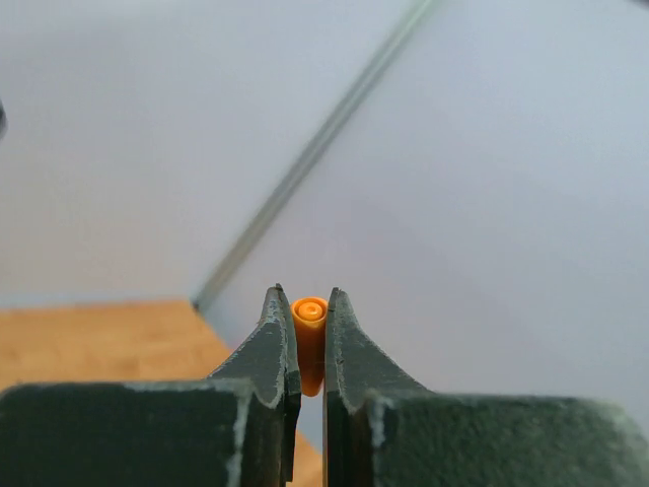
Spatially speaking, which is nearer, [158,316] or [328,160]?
[158,316]

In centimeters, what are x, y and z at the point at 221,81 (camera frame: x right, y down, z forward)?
(-15.1, -23.7, 64.1)

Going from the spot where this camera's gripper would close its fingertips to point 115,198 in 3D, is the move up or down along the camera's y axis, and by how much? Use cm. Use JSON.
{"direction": "up", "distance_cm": 8.4}

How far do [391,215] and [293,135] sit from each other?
24.9cm

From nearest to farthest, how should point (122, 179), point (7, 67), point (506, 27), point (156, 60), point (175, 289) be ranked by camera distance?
point (7, 67) → point (156, 60) → point (122, 179) → point (506, 27) → point (175, 289)

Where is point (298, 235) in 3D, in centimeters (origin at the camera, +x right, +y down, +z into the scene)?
(-5.4, -1.6, 91.2)

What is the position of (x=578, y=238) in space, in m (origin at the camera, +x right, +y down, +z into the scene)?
(0.406, -0.007, 0.703)

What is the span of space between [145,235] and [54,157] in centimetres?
23.0

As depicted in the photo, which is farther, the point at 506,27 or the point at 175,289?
the point at 175,289

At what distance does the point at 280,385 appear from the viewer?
75 millimetres

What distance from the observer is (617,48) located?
0.70 meters

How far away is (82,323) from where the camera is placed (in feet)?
2.17

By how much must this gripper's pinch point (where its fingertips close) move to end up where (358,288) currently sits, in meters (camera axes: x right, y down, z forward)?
(0.069, 0.069, 0.701)

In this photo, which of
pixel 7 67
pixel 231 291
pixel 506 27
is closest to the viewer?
pixel 7 67

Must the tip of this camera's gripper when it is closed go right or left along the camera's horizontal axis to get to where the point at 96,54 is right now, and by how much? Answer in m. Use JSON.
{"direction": "left", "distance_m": 0.251}

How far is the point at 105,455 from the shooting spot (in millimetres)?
31

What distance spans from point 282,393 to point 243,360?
0.83 inches

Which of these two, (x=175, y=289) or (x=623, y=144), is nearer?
(x=623, y=144)

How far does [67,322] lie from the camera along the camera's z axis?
64.5 cm

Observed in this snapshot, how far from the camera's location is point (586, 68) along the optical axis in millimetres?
717

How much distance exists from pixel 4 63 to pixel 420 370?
73.2 centimetres

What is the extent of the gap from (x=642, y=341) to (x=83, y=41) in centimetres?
84.3

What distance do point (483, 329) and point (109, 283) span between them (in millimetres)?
645

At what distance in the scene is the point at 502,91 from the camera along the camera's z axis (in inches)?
30.28

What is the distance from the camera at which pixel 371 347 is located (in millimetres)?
95

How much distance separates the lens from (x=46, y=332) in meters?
0.60

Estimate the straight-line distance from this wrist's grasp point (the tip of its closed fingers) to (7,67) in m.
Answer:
0.46
